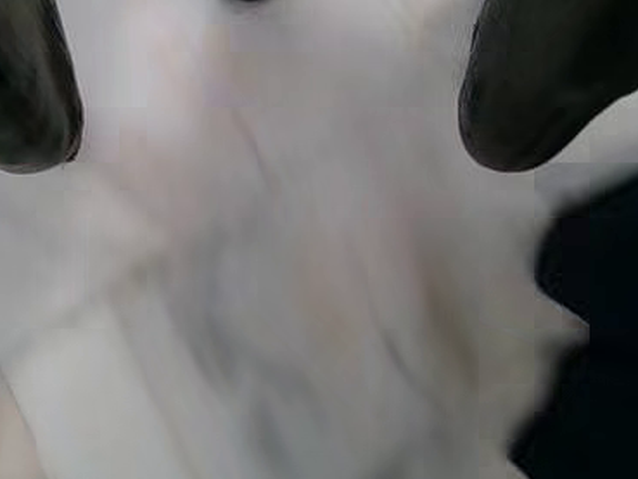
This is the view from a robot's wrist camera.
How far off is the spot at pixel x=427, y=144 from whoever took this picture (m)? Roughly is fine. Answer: Approx. 0.65 meters.
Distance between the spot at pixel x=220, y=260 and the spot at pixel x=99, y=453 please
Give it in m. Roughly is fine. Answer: Approx. 0.20 meters.
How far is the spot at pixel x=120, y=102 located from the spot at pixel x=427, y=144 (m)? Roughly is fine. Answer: Approx. 0.28 meters.
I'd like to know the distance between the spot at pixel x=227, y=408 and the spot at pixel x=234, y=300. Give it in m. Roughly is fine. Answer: Approx. 0.10 meters.
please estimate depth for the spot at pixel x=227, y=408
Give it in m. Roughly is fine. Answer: Approx. 0.63 meters.
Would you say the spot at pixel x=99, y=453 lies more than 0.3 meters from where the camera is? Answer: Yes.
